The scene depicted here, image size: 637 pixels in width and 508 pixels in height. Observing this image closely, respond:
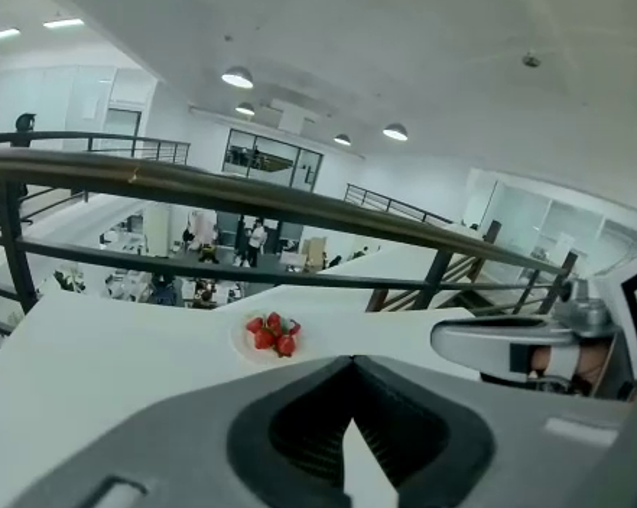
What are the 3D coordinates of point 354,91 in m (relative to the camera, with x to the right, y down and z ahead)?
(0.788, -4.135, 4.748)

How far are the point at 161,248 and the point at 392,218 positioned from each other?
7347 millimetres

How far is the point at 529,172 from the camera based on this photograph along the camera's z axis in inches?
113.09

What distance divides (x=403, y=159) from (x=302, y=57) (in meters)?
3.654

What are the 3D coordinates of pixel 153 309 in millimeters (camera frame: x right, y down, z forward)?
(-332, 109, 391)

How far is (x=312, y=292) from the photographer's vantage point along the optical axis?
2405mm

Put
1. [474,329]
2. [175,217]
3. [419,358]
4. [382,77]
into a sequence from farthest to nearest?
1. [175,217]
2. [382,77]
3. [419,358]
4. [474,329]

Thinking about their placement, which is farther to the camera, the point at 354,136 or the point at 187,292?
the point at 354,136

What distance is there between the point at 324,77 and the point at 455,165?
3.856 meters

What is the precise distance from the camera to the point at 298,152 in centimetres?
698.1

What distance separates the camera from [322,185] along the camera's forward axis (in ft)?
23.769

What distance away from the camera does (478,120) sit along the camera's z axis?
3444mm

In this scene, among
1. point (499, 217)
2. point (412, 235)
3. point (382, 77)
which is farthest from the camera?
point (499, 217)

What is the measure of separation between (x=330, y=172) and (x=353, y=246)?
2.593 metres

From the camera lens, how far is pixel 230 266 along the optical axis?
56.9 centimetres

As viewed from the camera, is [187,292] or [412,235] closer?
[412,235]

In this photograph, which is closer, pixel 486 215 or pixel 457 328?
pixel 457 328

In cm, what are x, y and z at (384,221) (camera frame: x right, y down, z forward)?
(18.8, -9.4, 60.0)

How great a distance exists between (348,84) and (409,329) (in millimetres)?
5887

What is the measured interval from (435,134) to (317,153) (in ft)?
12.758

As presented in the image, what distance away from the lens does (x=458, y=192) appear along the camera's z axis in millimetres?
4440

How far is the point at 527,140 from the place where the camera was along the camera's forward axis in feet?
8.895

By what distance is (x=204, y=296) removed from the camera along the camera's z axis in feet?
14.598
